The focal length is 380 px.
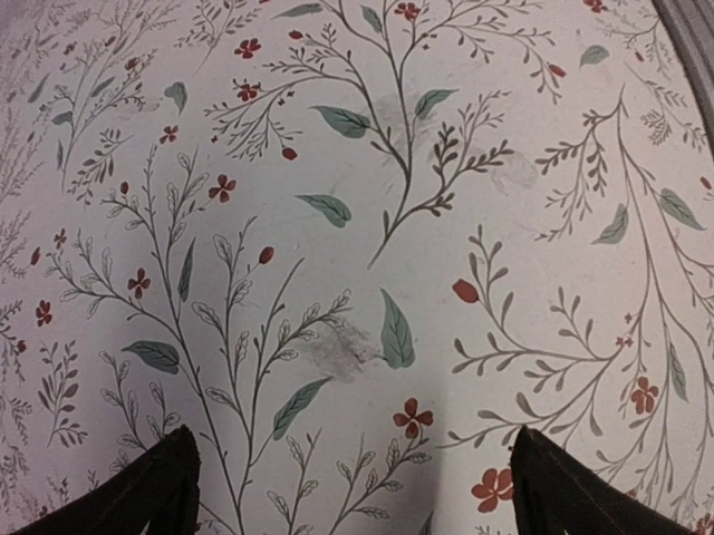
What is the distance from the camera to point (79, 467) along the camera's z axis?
0.483 feet

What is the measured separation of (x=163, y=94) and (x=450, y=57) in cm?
16.6

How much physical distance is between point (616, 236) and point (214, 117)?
20.7 centimetres

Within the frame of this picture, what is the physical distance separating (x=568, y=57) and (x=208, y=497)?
28.7 cm

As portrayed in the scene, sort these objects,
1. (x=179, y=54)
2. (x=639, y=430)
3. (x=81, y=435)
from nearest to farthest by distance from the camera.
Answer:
(x=639, y=430), (x=81, y=435), (x=179, y=54)

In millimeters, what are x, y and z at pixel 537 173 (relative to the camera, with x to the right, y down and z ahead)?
(83, -40, 155)

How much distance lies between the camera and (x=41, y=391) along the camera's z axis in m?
0.160

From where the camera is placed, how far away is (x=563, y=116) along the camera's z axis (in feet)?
0.523

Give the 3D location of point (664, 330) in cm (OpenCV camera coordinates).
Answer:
(14.0, 3.0, 13.0)

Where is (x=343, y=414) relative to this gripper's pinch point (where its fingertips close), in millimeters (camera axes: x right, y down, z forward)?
(-4, 8, 48)

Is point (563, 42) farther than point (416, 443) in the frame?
Yes

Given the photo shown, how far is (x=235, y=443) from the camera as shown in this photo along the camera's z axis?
0.143 m

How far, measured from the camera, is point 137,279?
16.7 centimetres

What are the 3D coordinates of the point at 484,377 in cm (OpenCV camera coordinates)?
(5.1, 4.5, 13.8)

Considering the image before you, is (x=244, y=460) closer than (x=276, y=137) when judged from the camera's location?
Yes

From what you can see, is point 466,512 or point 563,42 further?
point 563,42

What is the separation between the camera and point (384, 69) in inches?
6.98

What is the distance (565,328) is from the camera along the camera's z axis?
0.452 ft

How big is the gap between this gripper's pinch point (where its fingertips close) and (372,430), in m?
0.047

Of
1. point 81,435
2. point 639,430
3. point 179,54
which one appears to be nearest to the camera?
point 639,430

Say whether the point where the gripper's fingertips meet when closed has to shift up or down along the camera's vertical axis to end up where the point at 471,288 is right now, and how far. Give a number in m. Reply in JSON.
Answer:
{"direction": "up", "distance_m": 0.042}

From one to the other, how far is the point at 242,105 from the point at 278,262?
9.0 cm

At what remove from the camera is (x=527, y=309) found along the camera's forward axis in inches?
5.58

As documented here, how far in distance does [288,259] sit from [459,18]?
16.6cm

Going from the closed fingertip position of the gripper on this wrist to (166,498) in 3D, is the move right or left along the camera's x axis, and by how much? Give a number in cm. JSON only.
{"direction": "left", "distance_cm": 4.8}

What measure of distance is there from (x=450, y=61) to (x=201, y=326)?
0.177 meters

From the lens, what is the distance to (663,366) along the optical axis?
0.414 ft
